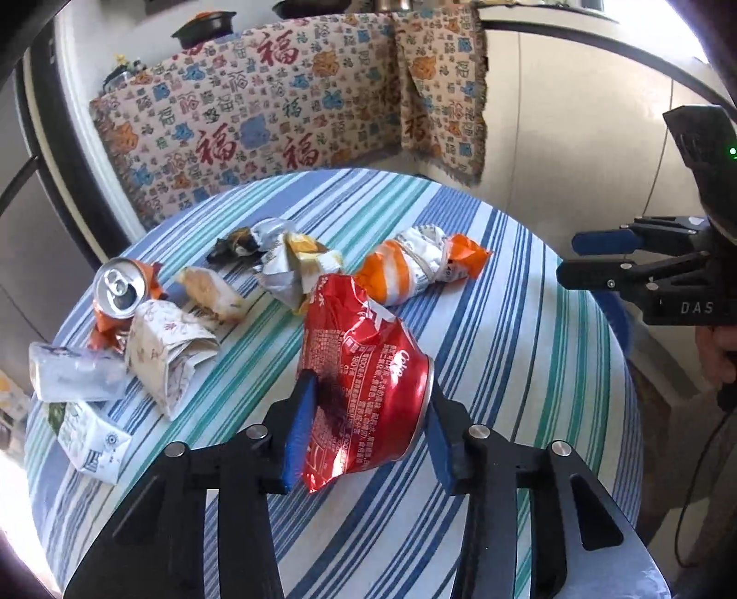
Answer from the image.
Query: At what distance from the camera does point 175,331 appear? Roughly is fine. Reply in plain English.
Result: It's about 16 cm away.
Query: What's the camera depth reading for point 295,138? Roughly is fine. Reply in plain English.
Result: It's roughly 74 cm from the lens.
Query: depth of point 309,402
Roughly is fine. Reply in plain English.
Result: 10 cm or so.
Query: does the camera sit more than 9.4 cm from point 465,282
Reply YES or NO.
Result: YES
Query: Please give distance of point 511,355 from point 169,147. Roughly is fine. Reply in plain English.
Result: Around 88 cm.
